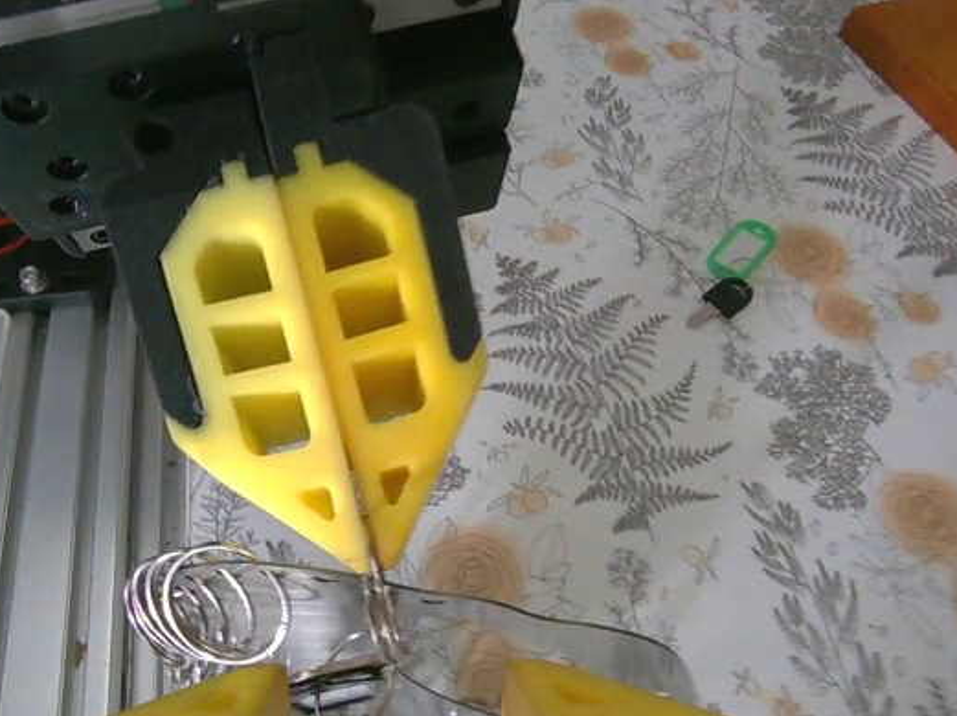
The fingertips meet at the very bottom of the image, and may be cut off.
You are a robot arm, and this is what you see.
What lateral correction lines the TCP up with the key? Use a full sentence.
Taken left-right from the claw, the key is located 16.8 centimetres right.
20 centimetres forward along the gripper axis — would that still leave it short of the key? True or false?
True.
